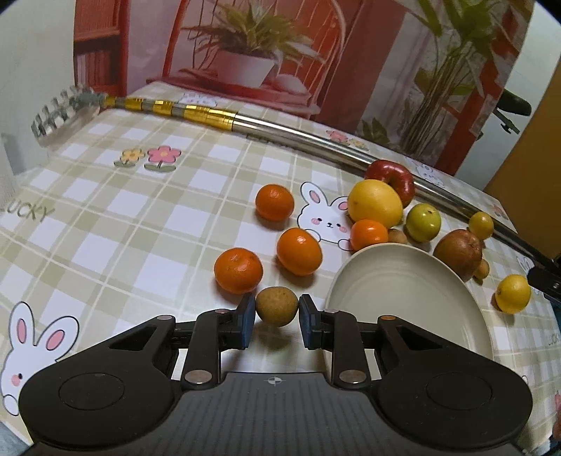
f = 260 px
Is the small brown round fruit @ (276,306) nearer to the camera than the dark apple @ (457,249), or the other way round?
the small brown round fruit

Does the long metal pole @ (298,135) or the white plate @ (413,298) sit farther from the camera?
the long metal pole

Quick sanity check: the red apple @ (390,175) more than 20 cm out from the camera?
yes

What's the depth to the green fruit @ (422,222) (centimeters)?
27.1 cm

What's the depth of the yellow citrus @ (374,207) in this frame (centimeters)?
24.9 cm

